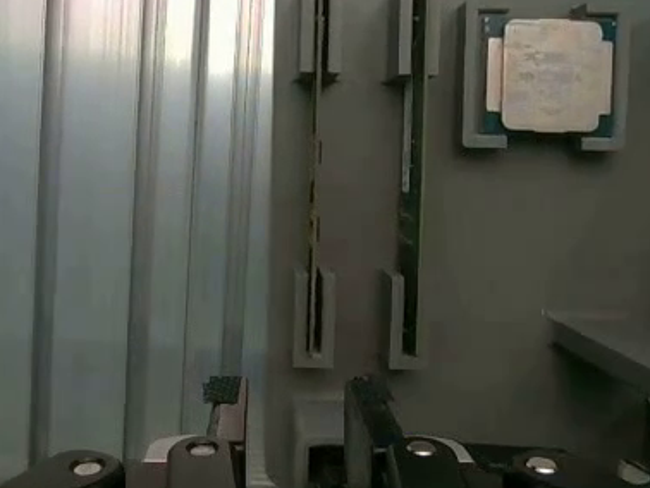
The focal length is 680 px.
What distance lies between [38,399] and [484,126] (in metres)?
0.213

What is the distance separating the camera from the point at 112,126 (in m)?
0.270

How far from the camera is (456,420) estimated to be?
0.940 feet

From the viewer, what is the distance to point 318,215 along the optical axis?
27.1 cm

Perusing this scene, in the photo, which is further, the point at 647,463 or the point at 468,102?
the point at 647,463

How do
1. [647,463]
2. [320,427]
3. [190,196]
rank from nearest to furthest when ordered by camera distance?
[320,427], [190,196], [647,463]

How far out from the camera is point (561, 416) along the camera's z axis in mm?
293

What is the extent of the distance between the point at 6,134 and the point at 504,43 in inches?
7.99

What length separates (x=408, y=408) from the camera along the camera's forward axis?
0.928 ft

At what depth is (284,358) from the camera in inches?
10.89

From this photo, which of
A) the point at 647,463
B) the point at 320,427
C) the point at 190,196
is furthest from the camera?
the point at 647,463

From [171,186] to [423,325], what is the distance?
115mm

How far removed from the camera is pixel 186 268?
11.00 inches

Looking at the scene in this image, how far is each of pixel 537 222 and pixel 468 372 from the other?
67 mm

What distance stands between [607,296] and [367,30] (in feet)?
0.480

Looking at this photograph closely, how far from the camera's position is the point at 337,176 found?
27.2cm

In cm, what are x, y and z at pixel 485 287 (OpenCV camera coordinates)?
(6.4, 1.7, 28.3)

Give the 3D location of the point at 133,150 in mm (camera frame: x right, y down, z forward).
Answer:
(-79, -39, 272)

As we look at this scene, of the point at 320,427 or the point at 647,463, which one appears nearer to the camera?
the point at 320,427

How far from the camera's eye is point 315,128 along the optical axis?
0.857 feet

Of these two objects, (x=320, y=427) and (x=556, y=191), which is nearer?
(x=320, y=427)

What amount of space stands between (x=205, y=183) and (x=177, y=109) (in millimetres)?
33

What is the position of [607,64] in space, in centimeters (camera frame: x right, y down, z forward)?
(10.9, -7.0, 26.6)
